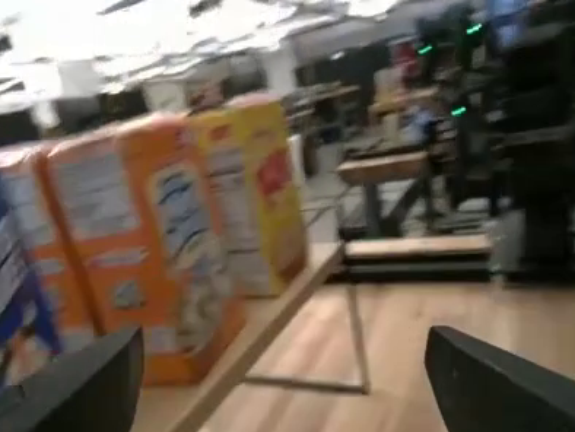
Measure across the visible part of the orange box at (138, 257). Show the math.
True span ≈ 7.5 cm
Endpoints: (88, 275), (221, 230)
Apparent span = √((221 − 88)² + (275 − 230)²) = 140 px
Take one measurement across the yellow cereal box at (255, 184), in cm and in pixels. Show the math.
True span ≈ 12.7 cm
Endpoints: (233, 99), (283, 290)
Apparent span = √((283 − 233)² + (290 − 99)²) = 197 px
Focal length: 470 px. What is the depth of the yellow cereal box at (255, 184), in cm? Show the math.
Distance = focal length × true span / apparent span = 470 × 12.7 / 197 = 30.3 cm
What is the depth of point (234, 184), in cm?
29.4
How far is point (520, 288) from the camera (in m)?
0.565
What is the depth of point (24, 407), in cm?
6.6
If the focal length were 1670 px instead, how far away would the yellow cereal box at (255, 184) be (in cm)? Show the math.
Distance = focal length × true span / apparent span = 1670 × 12.7 / 197 = 107.7 cm
